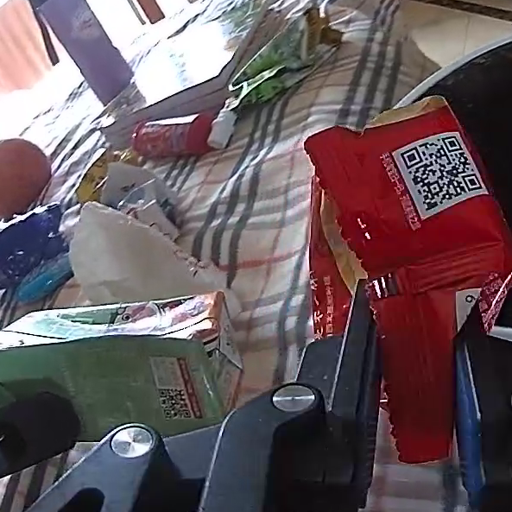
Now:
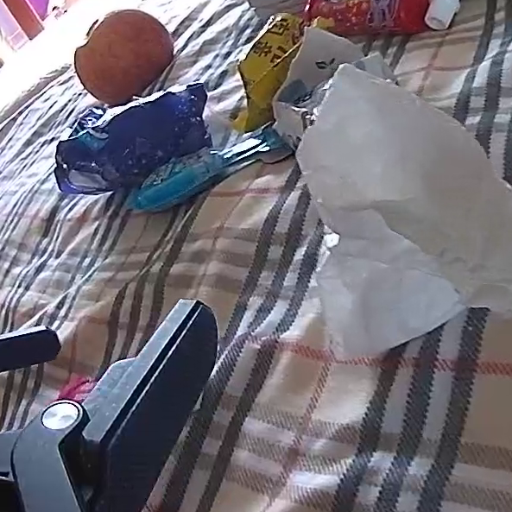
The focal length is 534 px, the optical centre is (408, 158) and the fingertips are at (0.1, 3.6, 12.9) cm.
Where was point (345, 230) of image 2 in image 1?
[92, 299]
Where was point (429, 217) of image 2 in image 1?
[136, 288]
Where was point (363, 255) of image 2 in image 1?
[97, 315]
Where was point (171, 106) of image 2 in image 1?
[36, 223]
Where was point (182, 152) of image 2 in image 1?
[47, 257]
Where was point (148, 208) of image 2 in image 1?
[27, 300]
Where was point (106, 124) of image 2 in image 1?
out of view
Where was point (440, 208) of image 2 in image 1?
[143, 283]
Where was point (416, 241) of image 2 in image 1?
[128, 304]
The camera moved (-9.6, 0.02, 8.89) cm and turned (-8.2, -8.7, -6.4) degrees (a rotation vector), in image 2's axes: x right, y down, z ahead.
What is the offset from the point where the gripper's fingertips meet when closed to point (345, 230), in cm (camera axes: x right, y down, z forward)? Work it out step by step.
Match in image 1: (92, 299)
Lens distortion: too large to triangulate
Depth by eye ≈ 14.0 cm
Right of the camera = (x − centre x) × depth / focal length = (345 − 408) × 14.0 / 534 = -1.7 cm
Down from the camera = (y − centre y) × depth / focal length = (230 − 158) × 14.0 / 534 = 1.9 cm
From the fingertips = (right, down, depth) − fingertips = (-1.7, 1.9, 14.0) − (0.1, 3.6, 12.9) = (-1.8, -1.7, 1.1) cm
Between the fingers? maybe
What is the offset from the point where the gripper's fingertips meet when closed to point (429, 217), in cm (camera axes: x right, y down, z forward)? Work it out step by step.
Match in image 1: (136, 288)
Lens distortion: too large to triangulate
Depth by eye ≈ 13.5 cm
Right of the camera = (x − centre x) × depth / focal length = (429 − 408) × 13.5 / 534 = 0.5 cm
Down from the camera = (y − centre y) × depth / focal length = (217 − 158) × 13.5 / 534 = 1.5 cm
From the fingertips = (right, down, depth) − fingertips = (0.5, 1.5, 13.5) − (0.1, 3.6, 12.9) = (0.4, -2.1, 0.6) cm
Between the fingers? no
